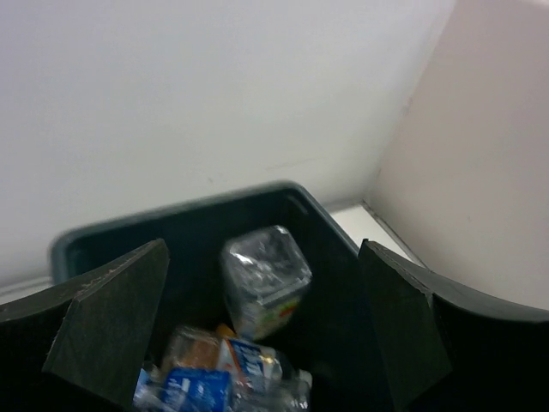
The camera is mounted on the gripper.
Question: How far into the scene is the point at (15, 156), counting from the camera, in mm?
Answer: about 459 mm

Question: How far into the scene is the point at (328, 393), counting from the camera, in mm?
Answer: about 422 mm

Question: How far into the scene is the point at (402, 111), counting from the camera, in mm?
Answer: about 823 mm

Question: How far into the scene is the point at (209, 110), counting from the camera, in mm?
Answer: about 554 mm

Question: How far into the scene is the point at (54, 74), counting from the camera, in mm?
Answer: about 414 mm

